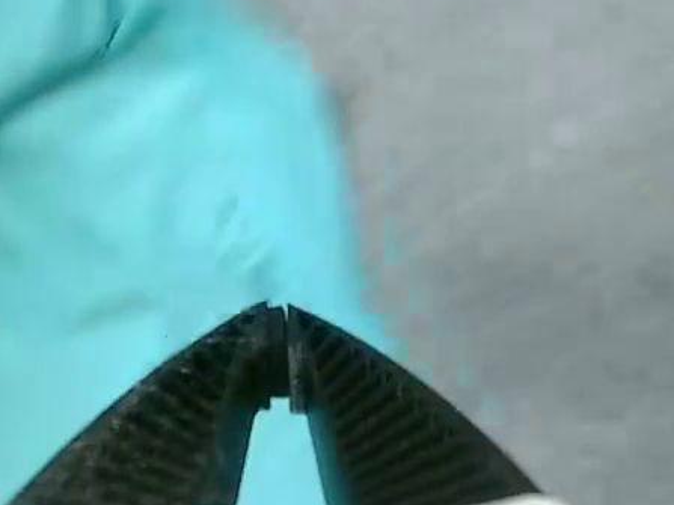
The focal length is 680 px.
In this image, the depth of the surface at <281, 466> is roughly 20.5 centimeters.
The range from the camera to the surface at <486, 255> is 21.2 centimeters.
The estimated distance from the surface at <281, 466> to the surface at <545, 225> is 10.8 centimeters.
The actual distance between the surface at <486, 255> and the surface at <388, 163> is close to 4.2 centimeters.
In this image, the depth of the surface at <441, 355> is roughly 21.1 centimeters.
